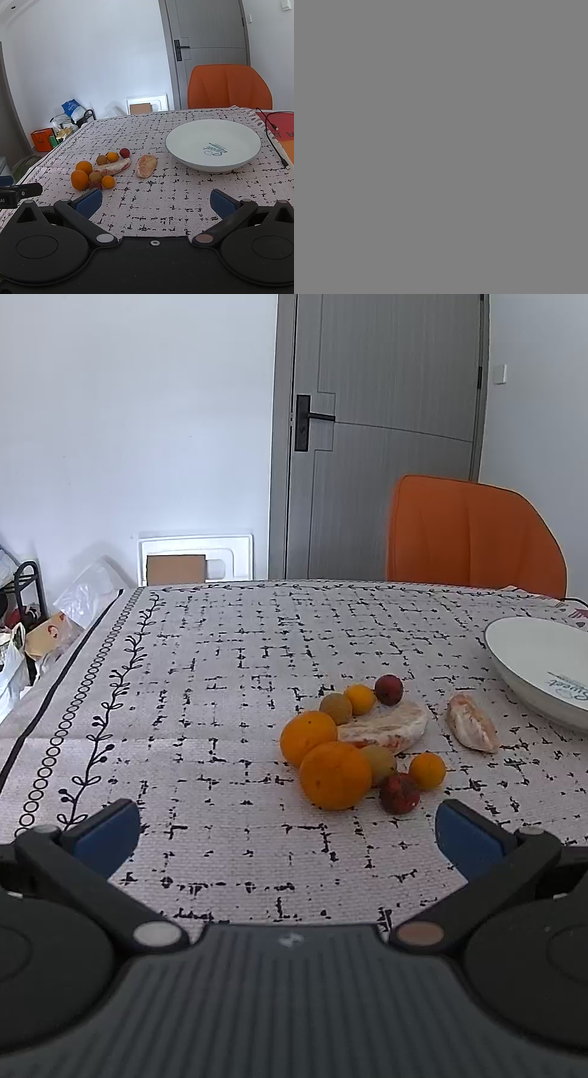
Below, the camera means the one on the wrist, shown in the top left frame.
Given pixel column 154, row 33 and the white bowl-plate at column 213, row 145, return the one farther from the camera.
=> pixel column 154, row 33
How far are pixel column 154, row 33 and the white bowl-plate at column 213, row 145 from each other?
=> 1595 mm
Give me the depth of pixel column 123, row 28.
=> 1474 mm
I'm wondering how far pixel column 210, row 98 is from pixel column 60, row 140.
=> 2034 mm
Quick one: depth of pixel column 228, row 124?
=> 384 mm
Estimate depth: pixel column 60, row 140.
=> 2125 mm
